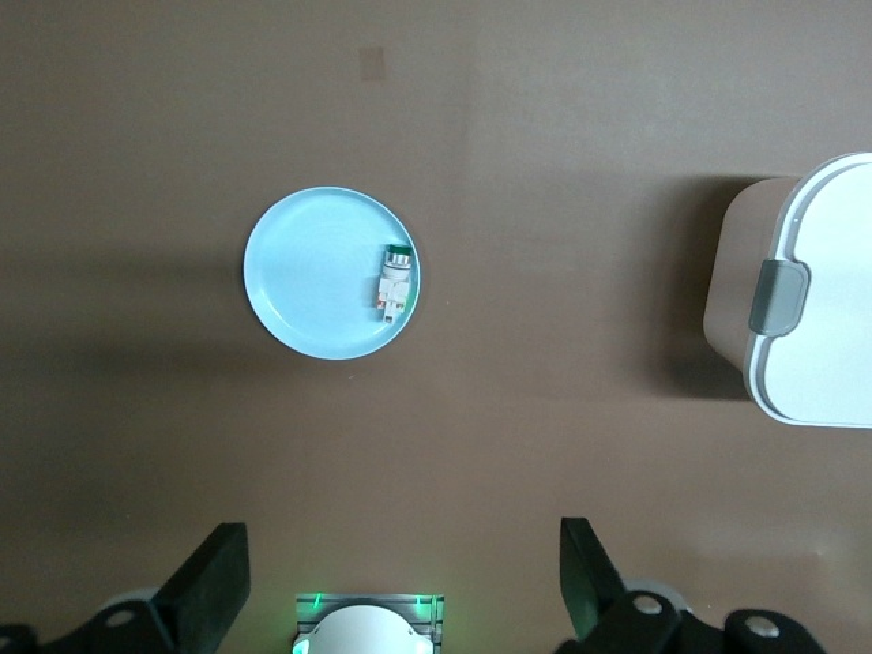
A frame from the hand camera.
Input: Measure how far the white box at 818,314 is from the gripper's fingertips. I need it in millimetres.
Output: 440
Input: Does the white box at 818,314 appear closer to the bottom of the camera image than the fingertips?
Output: no
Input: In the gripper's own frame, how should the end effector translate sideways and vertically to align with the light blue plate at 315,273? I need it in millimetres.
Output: 125 left, then 90 up
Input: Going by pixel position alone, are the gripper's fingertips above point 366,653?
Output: yes
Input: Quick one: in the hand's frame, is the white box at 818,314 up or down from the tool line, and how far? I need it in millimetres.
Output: 53 up
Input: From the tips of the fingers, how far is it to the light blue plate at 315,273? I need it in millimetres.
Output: 442
